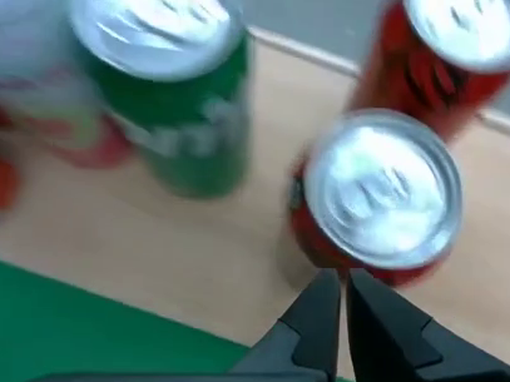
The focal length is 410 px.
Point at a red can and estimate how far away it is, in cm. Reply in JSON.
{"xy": [376, 185], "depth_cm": 14.6}
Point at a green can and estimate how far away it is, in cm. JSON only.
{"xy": [169, 84], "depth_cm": 13.7}
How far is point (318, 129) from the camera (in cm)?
27.5
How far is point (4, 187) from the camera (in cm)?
22.7
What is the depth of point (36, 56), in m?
0.143
